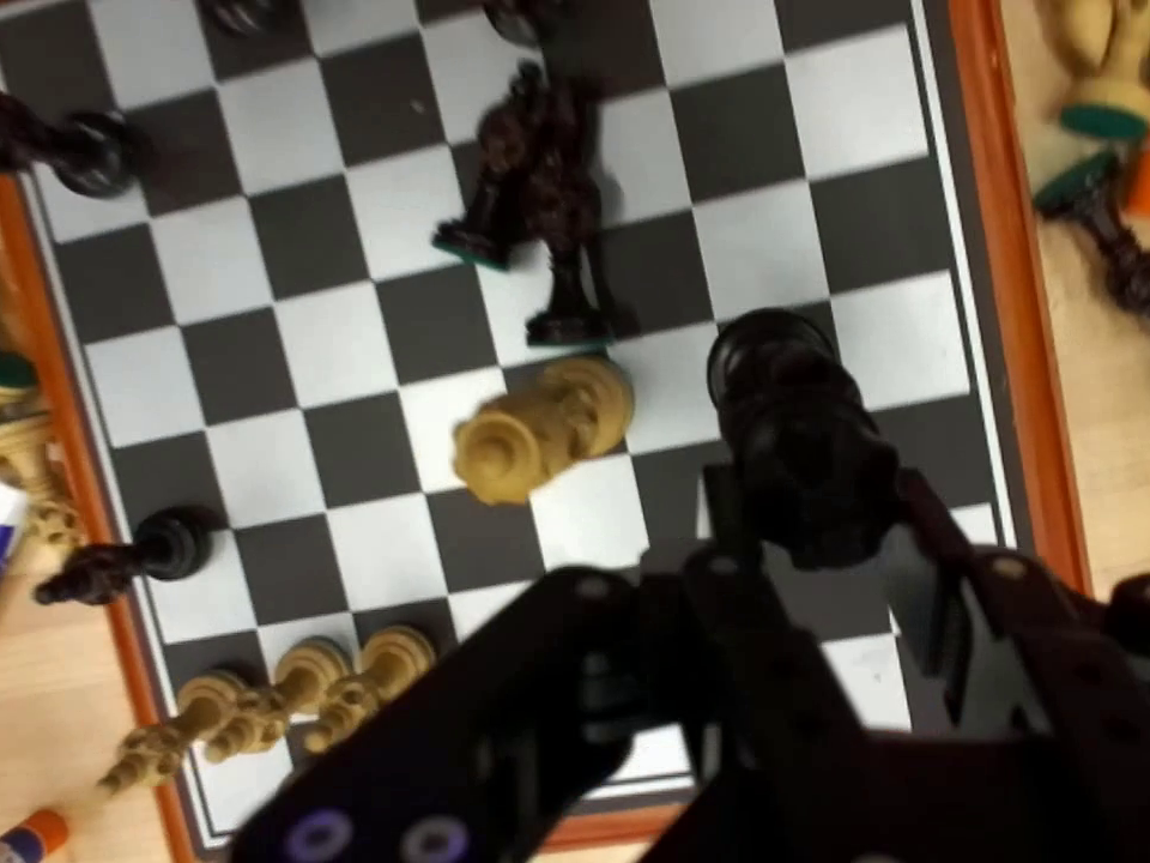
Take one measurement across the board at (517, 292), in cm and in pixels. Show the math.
Actual size ≈ 37.5 cm
Edges: (36, 362), (1030, 218)
Size in pixels = √((1030 − 36)² + (362 − 218)²) = 1004 px
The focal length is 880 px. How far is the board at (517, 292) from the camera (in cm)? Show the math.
Depth = focal length × actual size ÷ size in pixels = 880 × 37.5 ÷ 1004 = 32.9 cm
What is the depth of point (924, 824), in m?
0.077
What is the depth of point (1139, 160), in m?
0.287
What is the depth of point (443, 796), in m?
0.084
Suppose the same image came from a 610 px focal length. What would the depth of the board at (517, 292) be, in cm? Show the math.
Depth = focal length × actual size ÷ size in pixels = 610 × 37.5 ÷ 1004 = 22.8 cm
